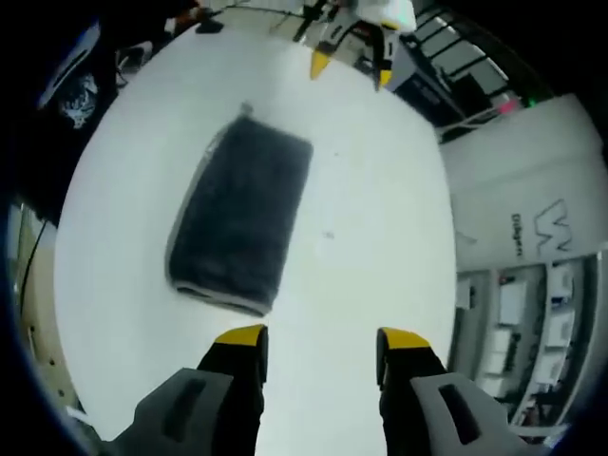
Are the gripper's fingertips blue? No, they're yellow.
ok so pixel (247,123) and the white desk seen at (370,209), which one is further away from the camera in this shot The white desk seen at (370,209).
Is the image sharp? No, it's rather blurry.
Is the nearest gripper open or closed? Open.
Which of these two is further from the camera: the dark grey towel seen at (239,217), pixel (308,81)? pixel (308,81)
